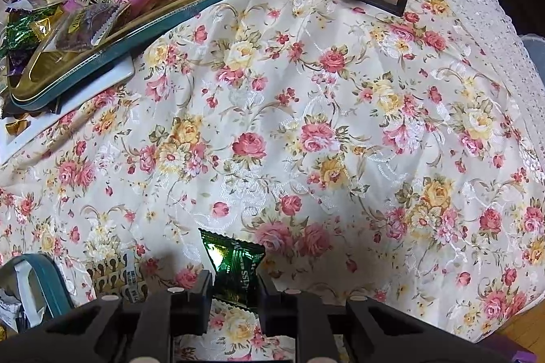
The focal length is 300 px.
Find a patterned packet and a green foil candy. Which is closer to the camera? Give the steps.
Patterned packet: pixel (115, 274), depth ≈ 26.5 cm
Green foil candy: pixel (235, 266), depth ≈ 13.7 cm
Comparison: 13.7 < 26.5
Answer: green foil candy
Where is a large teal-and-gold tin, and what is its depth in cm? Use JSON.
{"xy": [162, 26], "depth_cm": 24.3}
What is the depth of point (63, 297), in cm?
27.0
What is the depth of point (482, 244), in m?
0.191
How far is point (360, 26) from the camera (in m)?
0.225
